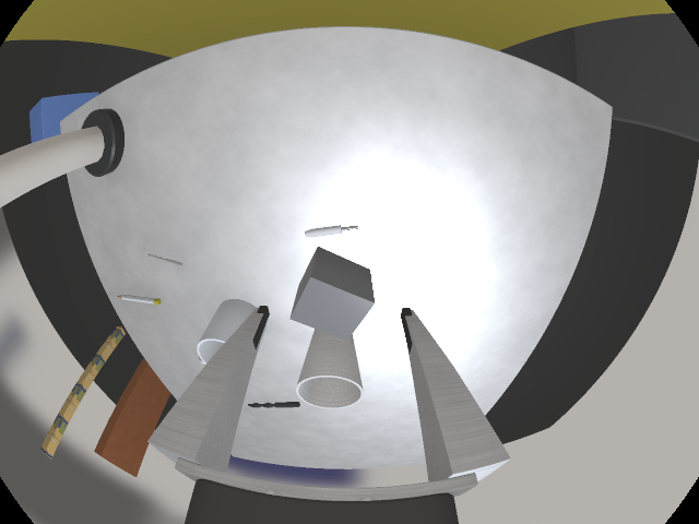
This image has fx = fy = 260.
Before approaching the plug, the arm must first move 1.1 cm left and 2.0 cm up.
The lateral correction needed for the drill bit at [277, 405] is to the left.
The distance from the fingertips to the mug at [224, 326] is 17.2 cm.
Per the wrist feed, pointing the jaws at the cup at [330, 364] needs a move down.
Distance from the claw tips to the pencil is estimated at 35.3 cm.
